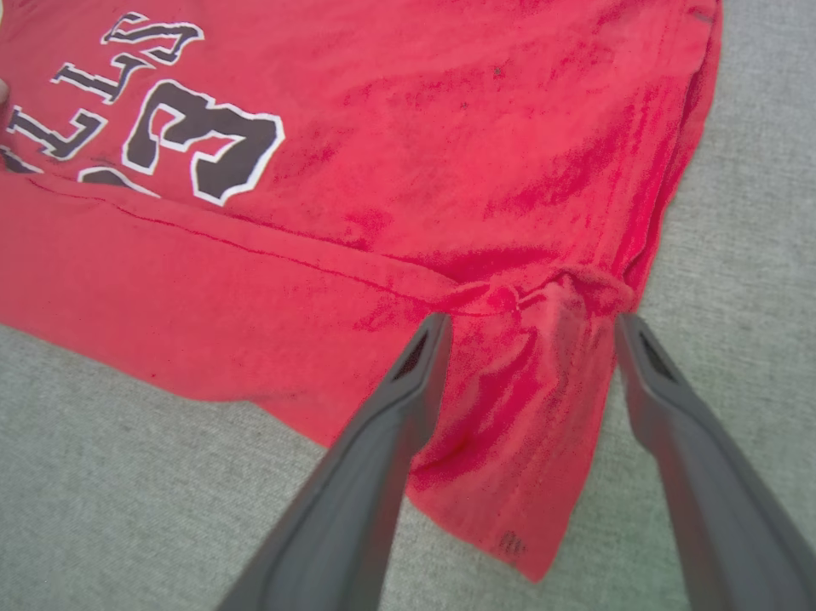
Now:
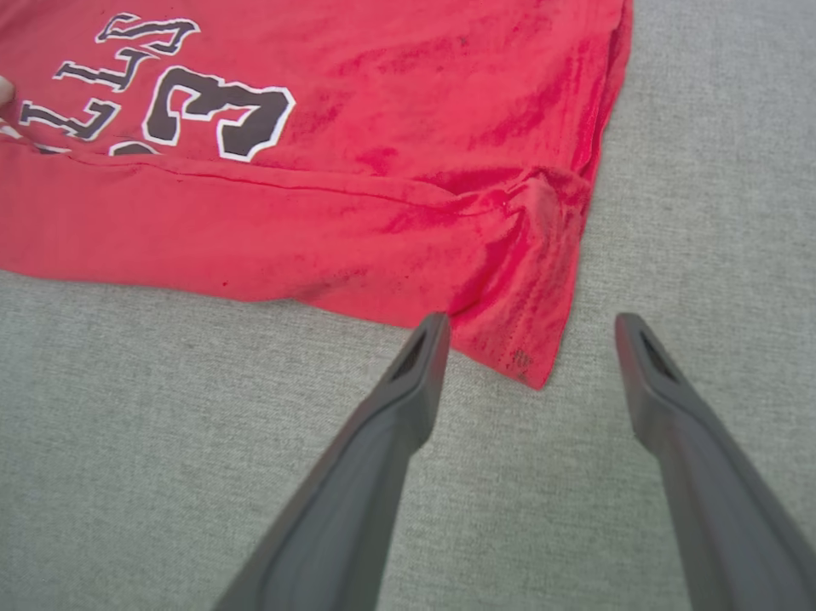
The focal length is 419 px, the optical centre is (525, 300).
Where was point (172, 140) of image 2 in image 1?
[149, 168]
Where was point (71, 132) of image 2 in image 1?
[49, 148]
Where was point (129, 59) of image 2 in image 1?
[123, 67]
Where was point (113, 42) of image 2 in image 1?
[114, 45]
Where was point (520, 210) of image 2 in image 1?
[531, 332]
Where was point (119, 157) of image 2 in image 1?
[84, 186]
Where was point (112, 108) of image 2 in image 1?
[98, 122]
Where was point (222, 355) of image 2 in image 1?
[157, 448]
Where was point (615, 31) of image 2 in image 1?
[696, 74]
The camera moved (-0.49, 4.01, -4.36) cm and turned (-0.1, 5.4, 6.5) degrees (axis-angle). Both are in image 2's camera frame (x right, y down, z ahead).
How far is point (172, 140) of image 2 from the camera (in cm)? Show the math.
Match in image 1: (149, 168)
Lens distortion: too large to triangulate
Estimated depth ≈ 19.3 cm
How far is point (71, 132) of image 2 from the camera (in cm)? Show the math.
Match in image 1: (49, 148)
Lens distortion: too large to triangulate
Estimated depth ≈ 19.8 cm
